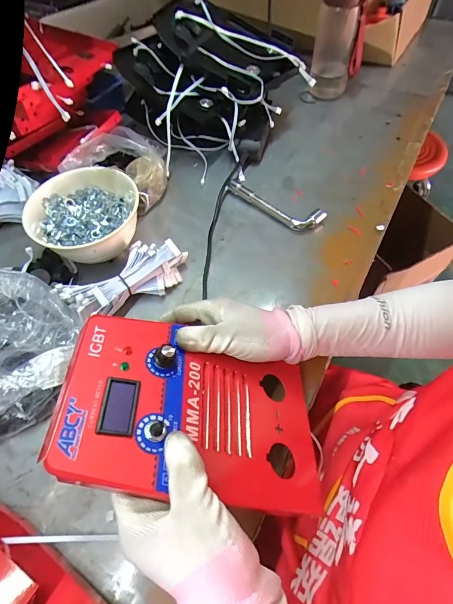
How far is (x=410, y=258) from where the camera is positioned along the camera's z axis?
1.32 m

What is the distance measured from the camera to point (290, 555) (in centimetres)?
38.3

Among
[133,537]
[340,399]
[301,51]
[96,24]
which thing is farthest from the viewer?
[96,24]

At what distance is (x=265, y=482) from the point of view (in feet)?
0.91

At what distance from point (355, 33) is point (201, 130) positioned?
33.3 cm

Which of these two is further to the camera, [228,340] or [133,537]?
[228,340]

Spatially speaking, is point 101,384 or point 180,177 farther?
point 180,177

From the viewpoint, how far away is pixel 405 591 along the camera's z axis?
0.19m

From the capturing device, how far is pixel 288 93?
2.399 feet

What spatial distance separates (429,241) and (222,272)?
43.44 inches

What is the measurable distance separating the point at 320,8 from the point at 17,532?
908 millimetres

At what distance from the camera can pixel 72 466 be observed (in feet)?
0.71

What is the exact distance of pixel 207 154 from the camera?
0.62 meters

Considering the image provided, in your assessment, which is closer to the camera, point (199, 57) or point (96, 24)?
point (199, 57)

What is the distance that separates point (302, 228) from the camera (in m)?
0.51

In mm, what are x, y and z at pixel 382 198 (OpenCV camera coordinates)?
(246, -163, 532)

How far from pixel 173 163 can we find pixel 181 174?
3.3 centimetres

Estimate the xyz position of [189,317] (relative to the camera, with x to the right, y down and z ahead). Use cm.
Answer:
(-3.6, 1.5, 33.4)

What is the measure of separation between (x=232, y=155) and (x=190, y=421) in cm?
48.7

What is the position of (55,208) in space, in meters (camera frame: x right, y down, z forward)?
(-0.246, -0.135, 0.487)

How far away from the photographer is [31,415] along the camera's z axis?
36.3cm

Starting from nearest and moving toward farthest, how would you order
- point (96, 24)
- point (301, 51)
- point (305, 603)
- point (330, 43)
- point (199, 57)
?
point (305, 603), point (199, 57), point (330, 43), point (301, 51), point (96, 24)

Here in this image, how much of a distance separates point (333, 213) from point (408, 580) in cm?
45.0
